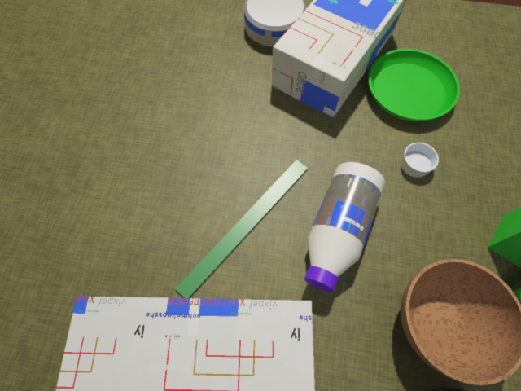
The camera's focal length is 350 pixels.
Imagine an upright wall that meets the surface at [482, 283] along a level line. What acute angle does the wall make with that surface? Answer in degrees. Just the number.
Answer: 16
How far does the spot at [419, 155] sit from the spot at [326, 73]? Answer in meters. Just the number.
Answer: 0.148
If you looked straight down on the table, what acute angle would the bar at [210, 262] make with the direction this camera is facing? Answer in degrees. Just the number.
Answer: 41
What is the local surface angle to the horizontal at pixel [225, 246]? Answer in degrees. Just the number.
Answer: 0
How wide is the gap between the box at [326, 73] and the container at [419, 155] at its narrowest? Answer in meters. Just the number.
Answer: 0.094
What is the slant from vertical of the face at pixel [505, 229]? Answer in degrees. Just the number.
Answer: 0
